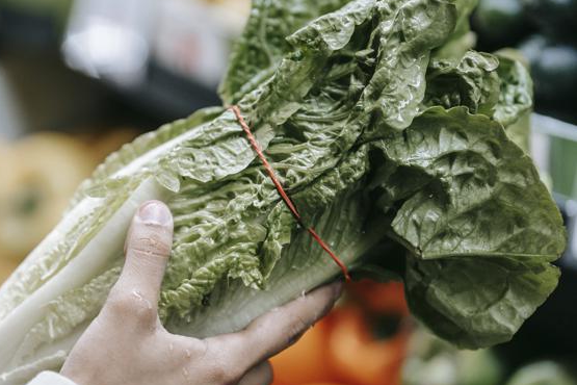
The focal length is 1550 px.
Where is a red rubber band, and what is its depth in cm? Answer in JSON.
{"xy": [284, 194], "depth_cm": 75.1}
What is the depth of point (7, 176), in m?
1.385
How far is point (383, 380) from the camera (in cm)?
110.9
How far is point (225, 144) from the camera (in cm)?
76.5
